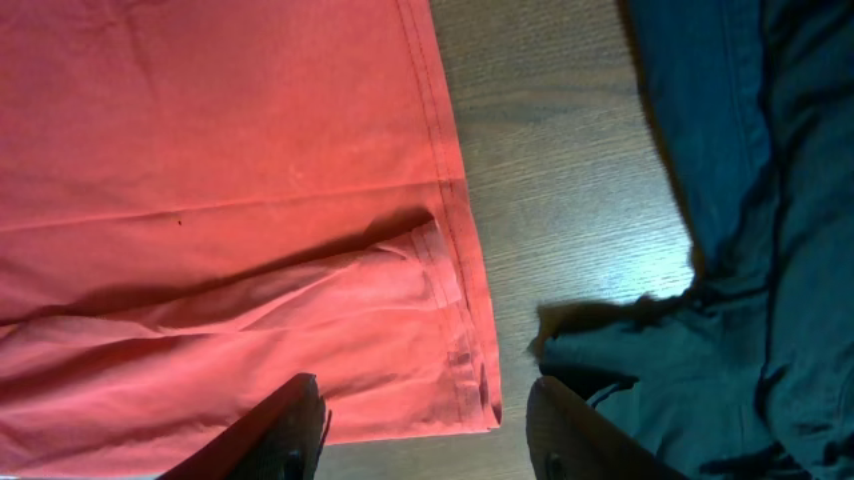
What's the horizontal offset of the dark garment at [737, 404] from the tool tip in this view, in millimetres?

Right 194 millimetres.

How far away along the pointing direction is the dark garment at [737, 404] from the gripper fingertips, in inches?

5.1 inches.

